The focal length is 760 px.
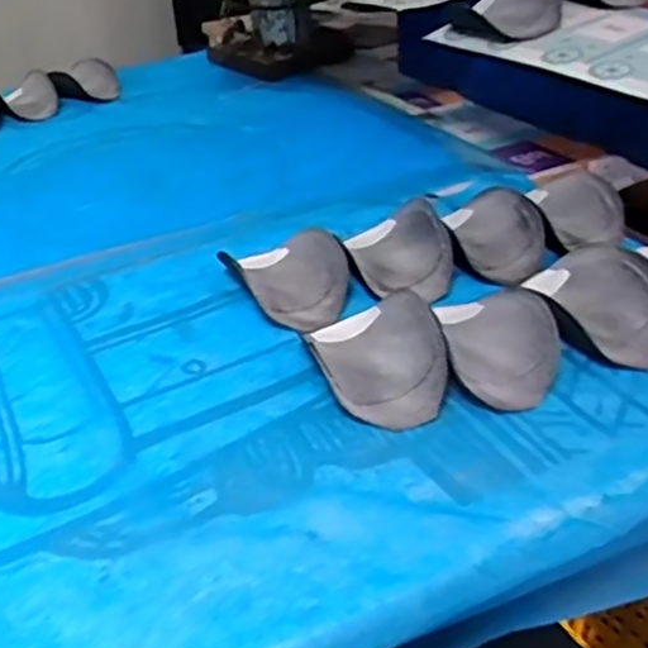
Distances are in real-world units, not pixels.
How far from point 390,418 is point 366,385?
3.8 cm

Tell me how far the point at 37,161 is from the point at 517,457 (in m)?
0.83

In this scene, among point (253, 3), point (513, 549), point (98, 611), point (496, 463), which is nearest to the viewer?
point (98, 611)

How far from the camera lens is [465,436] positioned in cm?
59.1

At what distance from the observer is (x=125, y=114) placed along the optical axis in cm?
126.3

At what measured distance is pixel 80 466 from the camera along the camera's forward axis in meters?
0.56

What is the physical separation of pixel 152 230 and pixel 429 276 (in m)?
0.33

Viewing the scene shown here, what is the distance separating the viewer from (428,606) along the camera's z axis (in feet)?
1.55

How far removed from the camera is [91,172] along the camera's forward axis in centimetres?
105.3

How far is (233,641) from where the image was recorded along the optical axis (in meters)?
0.44

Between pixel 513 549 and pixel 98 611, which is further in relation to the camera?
pixel 513 549

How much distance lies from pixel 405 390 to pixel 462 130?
2.002ft

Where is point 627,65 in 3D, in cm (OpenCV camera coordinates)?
(30.0, -26.0, 81.2)

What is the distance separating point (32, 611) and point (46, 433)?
169 millimetres

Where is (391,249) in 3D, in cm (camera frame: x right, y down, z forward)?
(6.8, -7.7, 81.2)

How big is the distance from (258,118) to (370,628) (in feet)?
3.13

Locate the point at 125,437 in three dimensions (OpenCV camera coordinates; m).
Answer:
(-0.155, 0.089, 0.582)

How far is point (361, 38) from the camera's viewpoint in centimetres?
159.6

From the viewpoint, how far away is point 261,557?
1.606 ft

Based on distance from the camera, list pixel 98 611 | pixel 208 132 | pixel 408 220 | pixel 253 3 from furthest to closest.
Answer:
pixel 253 3 > pixel 208 132 > pixel 408 220 > pixel 98 611

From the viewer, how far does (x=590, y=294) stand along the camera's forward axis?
0.72 m

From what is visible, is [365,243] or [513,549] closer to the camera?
[513,549]

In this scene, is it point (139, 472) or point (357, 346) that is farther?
point (357, 346)
